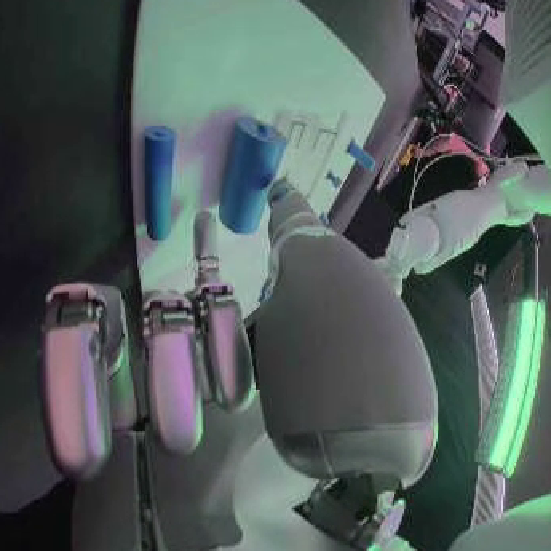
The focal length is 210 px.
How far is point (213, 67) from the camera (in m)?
0.091
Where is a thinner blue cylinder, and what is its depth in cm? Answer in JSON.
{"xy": [158, 179], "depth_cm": 9.9}
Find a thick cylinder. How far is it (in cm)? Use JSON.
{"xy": [251, 174], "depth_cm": 12.5}
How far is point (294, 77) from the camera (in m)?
0.131
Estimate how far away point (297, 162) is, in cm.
17.9
